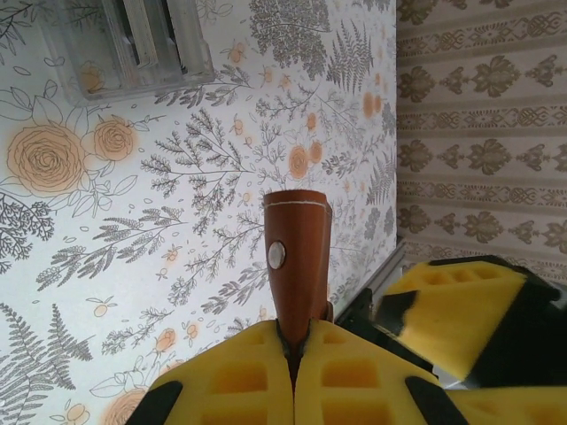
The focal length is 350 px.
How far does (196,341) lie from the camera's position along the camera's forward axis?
1.008 feet

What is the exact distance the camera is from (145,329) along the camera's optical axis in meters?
0.263

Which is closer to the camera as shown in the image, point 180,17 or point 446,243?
point 180,17

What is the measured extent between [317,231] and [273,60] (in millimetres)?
313

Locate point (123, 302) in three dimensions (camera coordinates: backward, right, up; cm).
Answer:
(-24.6, -11.7, -6.4)

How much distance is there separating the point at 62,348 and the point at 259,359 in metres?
0.207

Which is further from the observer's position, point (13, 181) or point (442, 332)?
point (13, 181)

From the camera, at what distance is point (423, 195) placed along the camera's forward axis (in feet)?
2.418

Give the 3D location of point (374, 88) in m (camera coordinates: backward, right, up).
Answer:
(-0.567, 0.145, 0.206)

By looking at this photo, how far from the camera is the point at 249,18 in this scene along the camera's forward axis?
0.317 meters

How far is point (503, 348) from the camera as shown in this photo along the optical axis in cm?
15.3

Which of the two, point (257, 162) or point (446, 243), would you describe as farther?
point (446, 243)

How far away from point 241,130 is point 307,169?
12.5cm

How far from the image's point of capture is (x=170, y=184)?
268mm

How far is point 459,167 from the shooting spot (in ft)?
2.220

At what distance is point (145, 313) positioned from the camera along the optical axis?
0.262 meters

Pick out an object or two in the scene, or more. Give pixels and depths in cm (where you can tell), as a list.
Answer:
- holder (297,257): 8.2 cm
- clear card box (132,48)

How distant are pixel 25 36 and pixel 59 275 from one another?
136 millimetres
